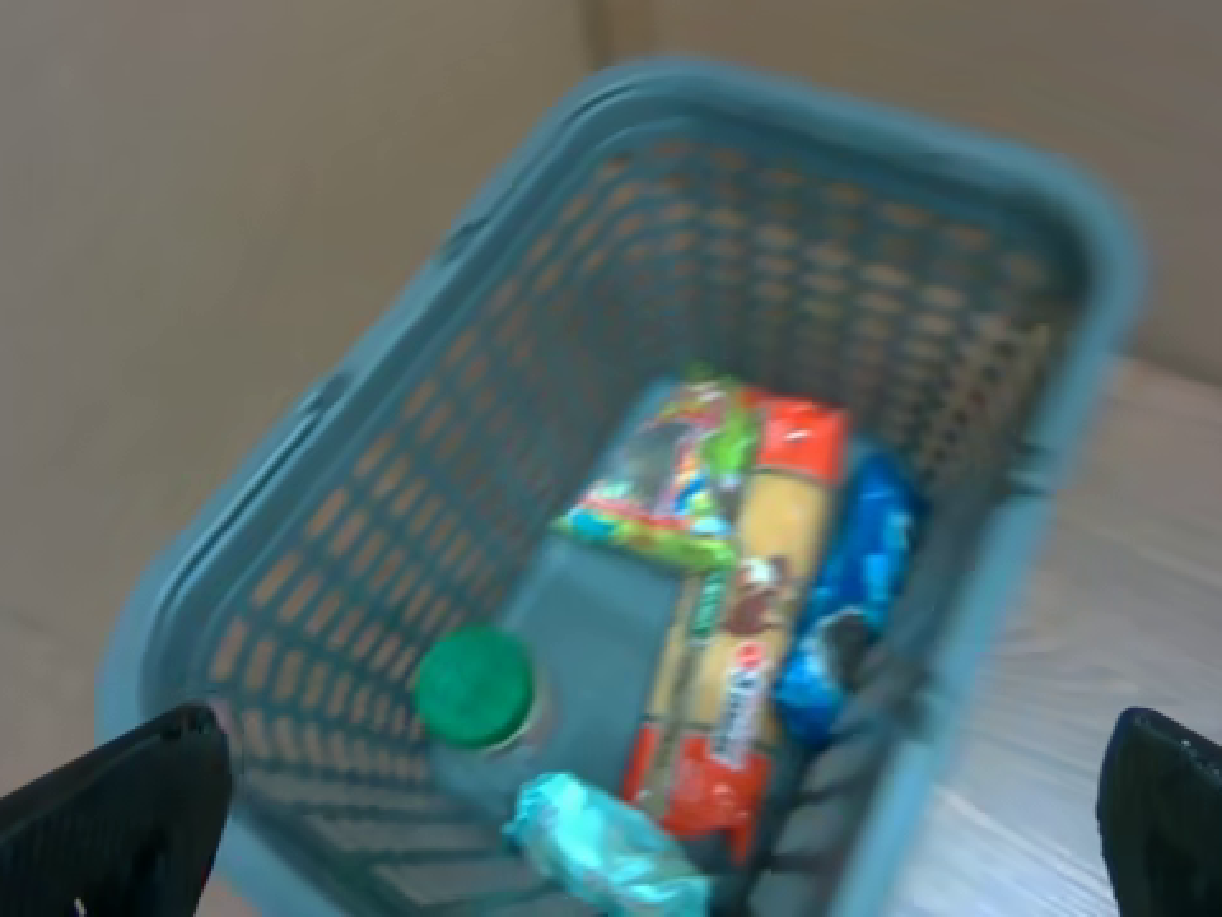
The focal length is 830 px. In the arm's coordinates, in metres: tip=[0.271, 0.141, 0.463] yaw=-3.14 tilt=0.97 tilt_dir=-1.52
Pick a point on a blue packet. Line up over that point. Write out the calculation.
Blue packet: at (838, 625)
Spot straight below the gripper: (699, 885)
Offset right in the image ≈ 0.088 m
Offset up in the image ≈ 0.146 m
Image right, in the arm's axes = (cos(yaw), sin(yaw)) = (cos(-3.14), sin(-3.14)) = (-1.000, -0.002)
Image up, in the arm's axes = (-sin(yaw), cos(yaw)) = (0.002, -1.000)
Move = offset right × image right + offset up × image up = 0.088 × (-1.000, -0.002) + 0.146 × (0.002, -1.000) = (-0.088, -0.146) m
New position = tip + move = (0.271, 0.141) + (-0.088, -0.146) = (0.183, -0.005) m
Length of the move = √((-0.088)² + (-0.146)²) = 0.170 m
Already lined up (within 0.02 m)? 0.170 ≥ 0.02, so no
